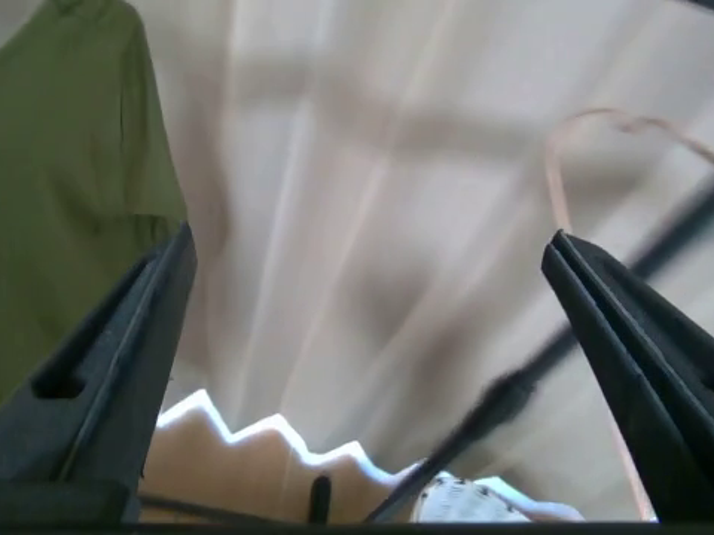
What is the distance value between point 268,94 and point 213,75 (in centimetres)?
5.8

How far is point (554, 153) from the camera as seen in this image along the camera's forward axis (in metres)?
0.557

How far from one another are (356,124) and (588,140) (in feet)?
0.864

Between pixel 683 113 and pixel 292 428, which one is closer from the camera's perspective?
pixel 683 113

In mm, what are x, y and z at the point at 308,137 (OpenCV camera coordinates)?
(-56, -147, 545)

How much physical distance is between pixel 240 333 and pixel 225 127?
43.2cm

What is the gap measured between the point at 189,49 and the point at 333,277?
0.377m

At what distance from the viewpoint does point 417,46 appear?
0.460 meters

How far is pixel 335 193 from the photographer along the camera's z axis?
608 millimetres

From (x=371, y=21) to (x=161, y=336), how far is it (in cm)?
40.5

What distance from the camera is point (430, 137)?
1.780 ft

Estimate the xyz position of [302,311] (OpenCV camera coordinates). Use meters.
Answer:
(-0.091, 0.073, 0.798)

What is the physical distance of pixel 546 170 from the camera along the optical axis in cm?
57.6

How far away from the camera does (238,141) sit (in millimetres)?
550

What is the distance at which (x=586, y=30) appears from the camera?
452 millimetres

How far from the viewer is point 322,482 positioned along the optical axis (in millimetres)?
1066

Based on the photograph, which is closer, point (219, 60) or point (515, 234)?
point (219, 60)

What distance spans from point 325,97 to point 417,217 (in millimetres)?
209

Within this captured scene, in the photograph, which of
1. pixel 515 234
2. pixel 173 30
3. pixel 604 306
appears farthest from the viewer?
pixel 515 234

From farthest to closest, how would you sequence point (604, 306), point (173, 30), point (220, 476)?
1. point (220, 476)
2. point (173, 30)
3. point (604, 306)

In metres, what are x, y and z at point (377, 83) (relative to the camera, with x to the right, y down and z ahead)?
(0.020, -0.187, 0.492)

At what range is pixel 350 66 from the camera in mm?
478

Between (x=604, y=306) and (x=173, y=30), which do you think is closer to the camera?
(x=604, y=306)
